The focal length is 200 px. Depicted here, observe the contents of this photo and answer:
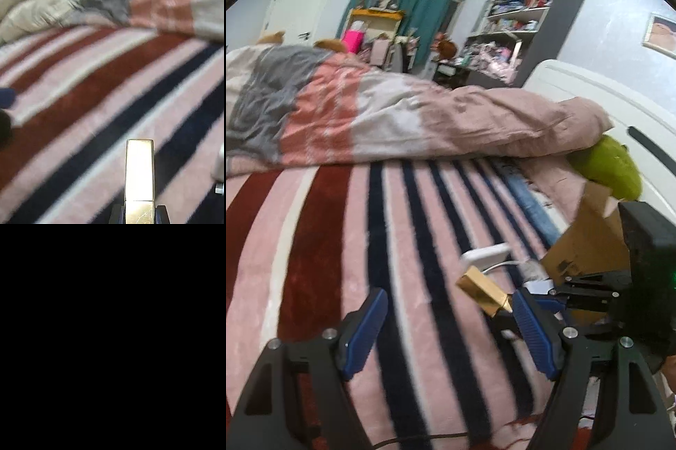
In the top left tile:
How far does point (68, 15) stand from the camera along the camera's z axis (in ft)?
1.77

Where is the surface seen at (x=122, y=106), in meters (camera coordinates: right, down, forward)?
(0.013, -0.007, 0.255)

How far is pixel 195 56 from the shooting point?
32.3 centimetres

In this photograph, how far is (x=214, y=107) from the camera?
0.23 meters

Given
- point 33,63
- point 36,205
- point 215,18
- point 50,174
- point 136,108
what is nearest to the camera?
point 36,205

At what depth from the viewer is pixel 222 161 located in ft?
0.49

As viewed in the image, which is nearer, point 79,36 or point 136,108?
point 136,108

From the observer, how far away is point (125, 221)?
0.10 m

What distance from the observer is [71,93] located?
295 mm

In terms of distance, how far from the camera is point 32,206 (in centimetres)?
17.7

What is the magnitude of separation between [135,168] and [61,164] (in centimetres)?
11.5

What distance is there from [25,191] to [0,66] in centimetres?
39.7

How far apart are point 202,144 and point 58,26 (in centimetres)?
52.1

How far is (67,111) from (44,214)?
0.14 m

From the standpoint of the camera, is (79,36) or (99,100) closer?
(99,100)

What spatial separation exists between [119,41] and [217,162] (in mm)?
320

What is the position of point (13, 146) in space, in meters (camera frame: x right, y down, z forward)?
(-0.131, 0.039, 0.244)

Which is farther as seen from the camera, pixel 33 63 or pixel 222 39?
pixel 33 63

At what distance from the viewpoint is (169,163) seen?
184mm

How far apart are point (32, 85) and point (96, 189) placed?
0.792ft

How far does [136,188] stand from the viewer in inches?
4.24

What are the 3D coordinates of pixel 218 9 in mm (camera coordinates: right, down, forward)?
(194, -214, 323)

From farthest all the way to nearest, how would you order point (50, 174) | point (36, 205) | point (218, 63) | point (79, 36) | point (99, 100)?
point (79, 36), point (218, 63), point (99, 100), point (50, 174), point (36, 205)
